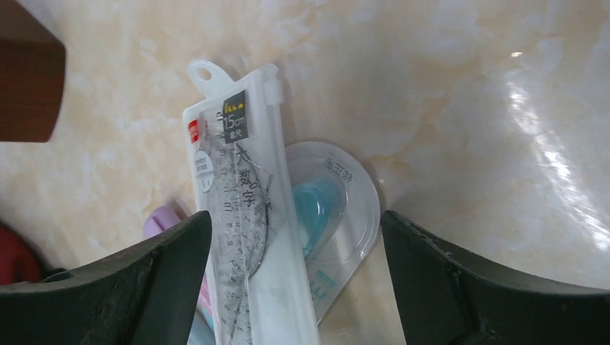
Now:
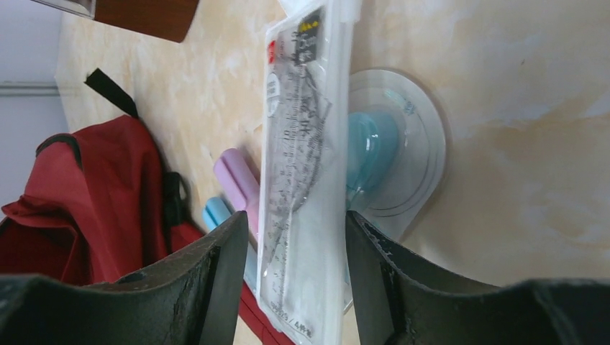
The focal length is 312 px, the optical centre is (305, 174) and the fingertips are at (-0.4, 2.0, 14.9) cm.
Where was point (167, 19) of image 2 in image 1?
[27, 125]
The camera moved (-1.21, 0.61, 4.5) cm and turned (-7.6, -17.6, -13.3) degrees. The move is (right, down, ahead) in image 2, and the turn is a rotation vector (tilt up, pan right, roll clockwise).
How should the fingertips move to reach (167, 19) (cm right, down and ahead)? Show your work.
In image 1: (27, 125)
Lens distortion: small
Corrected for the turn = (27, 125) rotated by (7.6, 17.6, 13.3) degrees = (177, 50)
Parallax in y = 50 − 19 = 31 px
Pixels from centre = 50 − 174 = -124 px
Depth = (focal length × move down − pixels from centre × move ahead) ÷ parallax = (312 × 0.61 − (-124) × 4.5) ÷ 31 = (190.32 − (-558)) ÷ 31 = 748.32 ÷ 31 = 24.1 cm
Right of the camera ≈ -10.8 cm
Down from the camera ≈ -12.1 cm
Offset = (right, down, depth) − fingertips = (-10.8, -12.1, 24.1) − (-0.4, 2.0, 14.9) = (-10.4, -14.1, 9.2) cm
Would closing now pinch that exact spot? no
